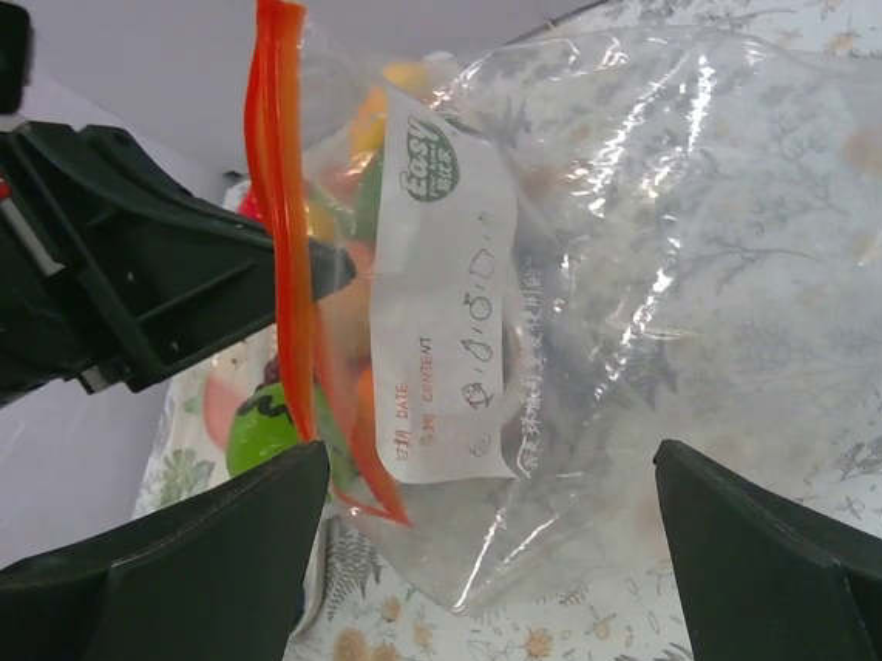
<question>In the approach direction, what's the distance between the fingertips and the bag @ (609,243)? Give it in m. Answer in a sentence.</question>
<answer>That'd be 0.296 m.</answer>
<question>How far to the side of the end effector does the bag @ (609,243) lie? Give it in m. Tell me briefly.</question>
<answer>Best guess: 0.088 m right.</answer>
